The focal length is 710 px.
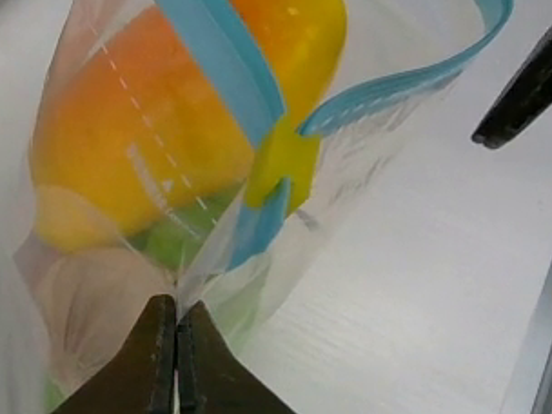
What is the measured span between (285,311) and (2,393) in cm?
12.1

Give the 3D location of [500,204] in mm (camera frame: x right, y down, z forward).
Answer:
(109, -1, 364)

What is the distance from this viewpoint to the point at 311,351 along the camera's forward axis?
11.71 inches

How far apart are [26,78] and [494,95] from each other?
252 mm

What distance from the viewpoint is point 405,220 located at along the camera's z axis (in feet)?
1.13

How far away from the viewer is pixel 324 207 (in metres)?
0.33

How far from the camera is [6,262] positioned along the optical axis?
0.29m

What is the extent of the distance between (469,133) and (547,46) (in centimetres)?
28.2

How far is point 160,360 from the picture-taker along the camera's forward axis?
0.11 metres

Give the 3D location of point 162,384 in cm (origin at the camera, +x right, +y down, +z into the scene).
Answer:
(-1.6, 2.5, 9.8)

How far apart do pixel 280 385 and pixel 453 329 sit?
0.274ft

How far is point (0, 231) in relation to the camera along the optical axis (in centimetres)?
29.7

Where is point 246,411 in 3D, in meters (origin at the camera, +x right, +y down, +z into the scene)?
(-0.004, 0.026, 0.089)

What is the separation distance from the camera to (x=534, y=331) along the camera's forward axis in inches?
12.89

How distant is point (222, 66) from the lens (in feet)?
0.42

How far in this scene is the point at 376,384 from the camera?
0.30 m
